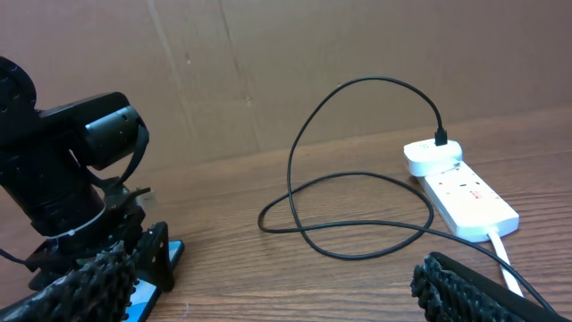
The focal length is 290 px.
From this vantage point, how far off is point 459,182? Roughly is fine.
It's 36cm away.
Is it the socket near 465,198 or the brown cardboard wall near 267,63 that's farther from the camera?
The brown cardboard wall is farther.
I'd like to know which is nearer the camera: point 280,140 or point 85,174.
I'd say point 85,174.
